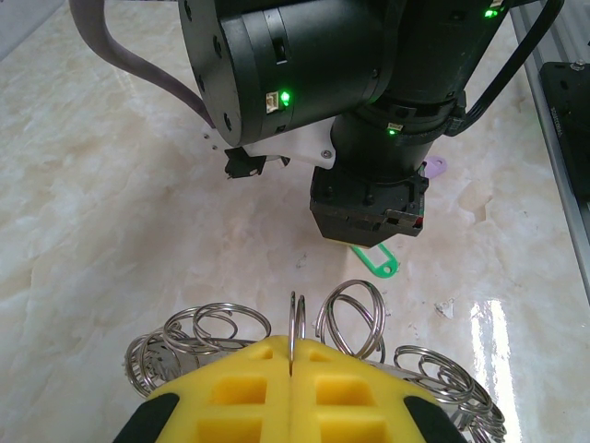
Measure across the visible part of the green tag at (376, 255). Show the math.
Real size ≈ 2.3 cm
Endpoints: (365, 266), (386, 248)
Size in pixels = √((386 - 365)² + (266 - 248)²) = 28 px
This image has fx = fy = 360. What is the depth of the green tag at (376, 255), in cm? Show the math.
Distance from the camera = focal length × real size / size in pixels = 360 × 2.3 / 28 = 29.6 cm
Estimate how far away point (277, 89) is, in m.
0.110
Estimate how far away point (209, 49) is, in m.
0.115
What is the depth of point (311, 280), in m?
0.291
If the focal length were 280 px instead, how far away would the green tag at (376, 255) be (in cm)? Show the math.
Distance from the camera = focal length × real size / size in pixels = 280 × 2.3 / 28 = 23.0 cm
